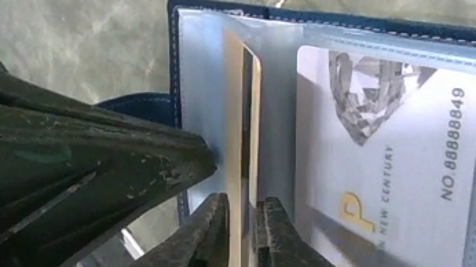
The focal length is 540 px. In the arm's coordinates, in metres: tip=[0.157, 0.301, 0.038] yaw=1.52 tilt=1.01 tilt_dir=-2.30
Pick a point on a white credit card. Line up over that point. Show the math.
White credit card: at (388, 132)
Going straight down, the gripper lands at: (294, 186)
Error right in the image ~ 0.033 m
Error up in the image ~ 0.025 m
Image right, in the arm's axes = (cos(yaw), sin(yaw)) = (cos(1.52), sin(1.52)) = (0.051, 0.999)
Image up, in the arm's axes = (-sin(yaw), cos(yaw)) = (-0.999, 0.051)
Move = error right * image right + error up * image up = 0.033 * (0.051, 0.999) + 0.025 * (-0.999, 0.051) = (-0.023, 0.034) m
New position = tip + move = (0.157, 0.301) + (-0.023, 0.034) = (0.134, 0.335) m
Length of the move = sqrt((-0.023)**2 + 0.034**2) = 0.041 m
Lined up before the move (within 0.02 m)? 0.041 >= 0.02, so no
